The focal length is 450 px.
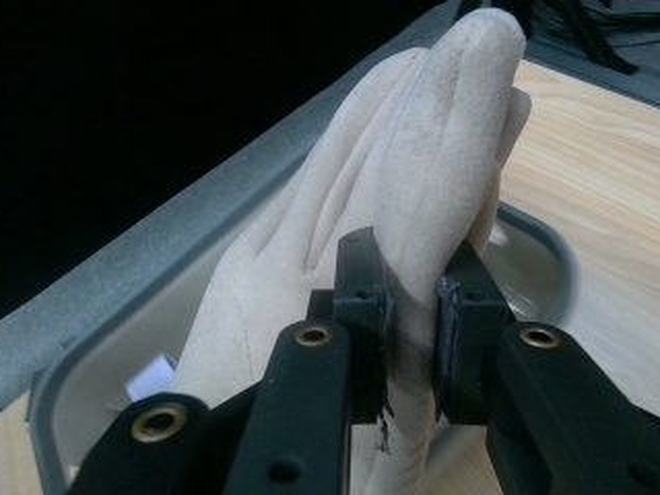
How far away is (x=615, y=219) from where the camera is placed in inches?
11.36

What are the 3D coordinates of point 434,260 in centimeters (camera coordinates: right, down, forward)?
(2.1, 0.3, 8.9)

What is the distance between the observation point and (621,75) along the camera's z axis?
1.236 meters

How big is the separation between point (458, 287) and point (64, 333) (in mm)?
1622

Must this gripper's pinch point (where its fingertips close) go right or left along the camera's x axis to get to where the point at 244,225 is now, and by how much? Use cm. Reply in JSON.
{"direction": "left", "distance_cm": 7.2}

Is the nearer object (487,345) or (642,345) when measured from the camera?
(487,345)

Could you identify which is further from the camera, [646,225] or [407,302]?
[646,225]

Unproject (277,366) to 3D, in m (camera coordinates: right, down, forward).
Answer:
(-0.007, 0.017, 0.066)

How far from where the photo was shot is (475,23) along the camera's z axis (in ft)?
0.255

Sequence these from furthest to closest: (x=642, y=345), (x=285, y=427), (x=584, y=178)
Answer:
(x=584, y=178)
(x=642, y=345)
(x=285, y=427)

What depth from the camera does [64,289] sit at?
61.06 inches

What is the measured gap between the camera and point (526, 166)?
0.337 metres

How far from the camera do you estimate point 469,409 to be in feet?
0.260

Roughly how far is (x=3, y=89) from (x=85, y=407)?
53.4 cm

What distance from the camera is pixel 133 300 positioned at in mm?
286

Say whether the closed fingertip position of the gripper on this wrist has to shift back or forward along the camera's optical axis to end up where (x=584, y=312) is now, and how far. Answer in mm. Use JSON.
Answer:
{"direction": "forward", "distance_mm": 153}

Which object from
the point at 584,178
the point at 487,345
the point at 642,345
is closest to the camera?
the point at 487,345

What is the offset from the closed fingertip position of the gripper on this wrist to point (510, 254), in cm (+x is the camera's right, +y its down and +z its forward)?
(8.5, -0.2, 13.1)

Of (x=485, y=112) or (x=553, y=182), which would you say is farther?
(x=553, y=182)

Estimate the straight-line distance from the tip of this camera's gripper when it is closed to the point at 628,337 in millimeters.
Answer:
213

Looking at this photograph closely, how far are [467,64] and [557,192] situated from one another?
0.276 meters

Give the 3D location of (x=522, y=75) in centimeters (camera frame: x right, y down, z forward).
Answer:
(17.4, -15.5, 39.2)

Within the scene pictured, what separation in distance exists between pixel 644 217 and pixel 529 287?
111 mm

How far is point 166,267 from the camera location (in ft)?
0.958

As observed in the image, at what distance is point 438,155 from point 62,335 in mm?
1625

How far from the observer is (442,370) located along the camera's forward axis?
82 mm

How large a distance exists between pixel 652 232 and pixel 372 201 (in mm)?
262
